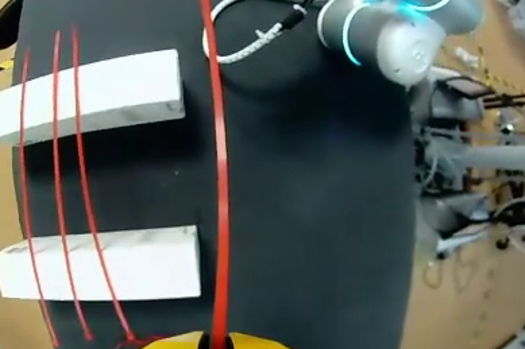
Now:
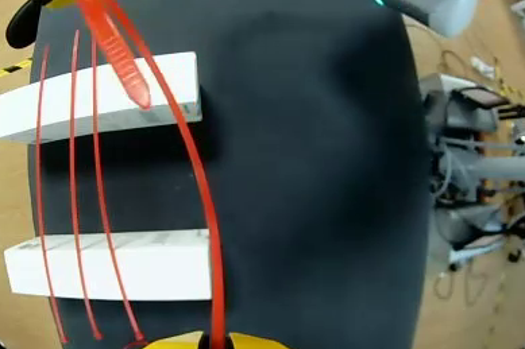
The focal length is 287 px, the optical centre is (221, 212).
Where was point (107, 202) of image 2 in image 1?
[92, 202]
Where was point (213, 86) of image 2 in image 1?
[195, 83]
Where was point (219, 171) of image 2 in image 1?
[203, 168]
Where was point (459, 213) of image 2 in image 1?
[446, 202]
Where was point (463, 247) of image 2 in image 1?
[451, 235]
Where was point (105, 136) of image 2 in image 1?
[88, 136]
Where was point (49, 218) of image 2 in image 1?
[35, 220]
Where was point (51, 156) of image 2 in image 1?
[36, 158]
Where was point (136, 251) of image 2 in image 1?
[124, 250]
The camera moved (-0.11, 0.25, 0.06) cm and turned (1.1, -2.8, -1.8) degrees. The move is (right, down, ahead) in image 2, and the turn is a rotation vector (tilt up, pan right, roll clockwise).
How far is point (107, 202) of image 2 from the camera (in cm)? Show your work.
Same point in image 1: (92, 202)
Lens distortion: too large to triangulate
Depth by eye ≈ 40.7 cm
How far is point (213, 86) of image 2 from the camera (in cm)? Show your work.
Same point in image 1: (195, 83)
Lens distortion: too large to triangulate
Depth by eye ≈ 39.2 cm
